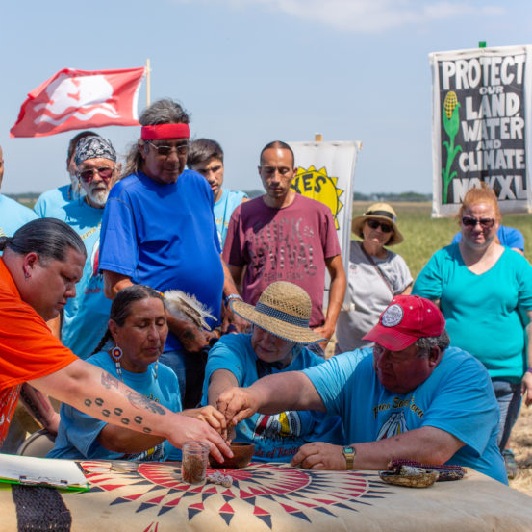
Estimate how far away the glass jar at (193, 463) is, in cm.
268.0
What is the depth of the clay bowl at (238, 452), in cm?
307.4
